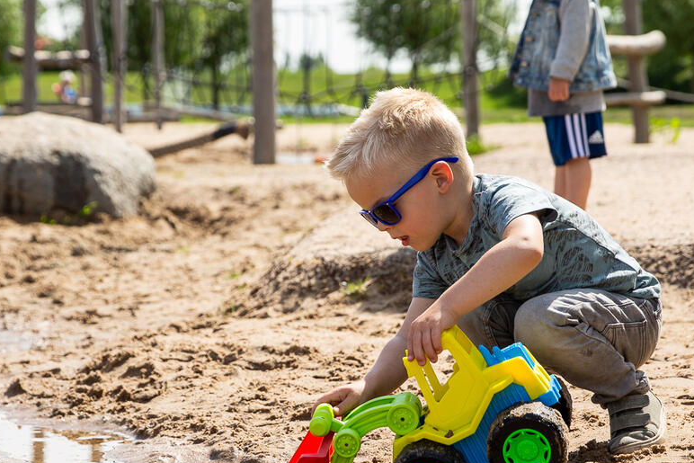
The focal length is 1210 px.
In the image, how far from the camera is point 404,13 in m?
29.4

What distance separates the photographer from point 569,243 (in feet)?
10.9

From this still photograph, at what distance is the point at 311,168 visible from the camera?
1230 cm

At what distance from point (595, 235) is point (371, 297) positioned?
2.19m

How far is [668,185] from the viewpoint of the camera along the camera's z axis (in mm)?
7674

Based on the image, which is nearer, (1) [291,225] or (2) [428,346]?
(2) [428,346]

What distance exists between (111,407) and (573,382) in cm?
172

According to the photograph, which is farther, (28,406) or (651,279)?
(28,406)

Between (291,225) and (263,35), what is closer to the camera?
(291,225)

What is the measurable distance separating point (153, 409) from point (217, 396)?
228 millimetres

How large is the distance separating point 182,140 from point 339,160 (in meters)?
10.2

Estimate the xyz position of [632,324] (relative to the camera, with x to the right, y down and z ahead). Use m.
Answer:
(0.76, 0.25, 3.29)

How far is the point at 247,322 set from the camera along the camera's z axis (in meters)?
5.38

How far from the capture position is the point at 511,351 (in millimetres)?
3019

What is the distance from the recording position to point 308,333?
4923mm

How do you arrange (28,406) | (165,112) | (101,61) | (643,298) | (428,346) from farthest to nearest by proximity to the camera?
(165,112) → (101,61) → (28,406) → (643,298) → (428,346)

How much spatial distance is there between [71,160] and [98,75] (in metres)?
6.24

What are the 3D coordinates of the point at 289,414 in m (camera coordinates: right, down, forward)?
(-0.19, 0.60, 3.90)

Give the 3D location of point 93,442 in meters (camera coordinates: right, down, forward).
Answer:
(-0.83, 0.69, 3.86)

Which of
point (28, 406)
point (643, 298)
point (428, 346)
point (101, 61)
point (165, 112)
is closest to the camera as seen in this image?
point (428, 346)

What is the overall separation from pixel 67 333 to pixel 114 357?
3.26ft

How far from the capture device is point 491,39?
30.8 metres

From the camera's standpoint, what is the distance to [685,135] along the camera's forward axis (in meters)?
16.5
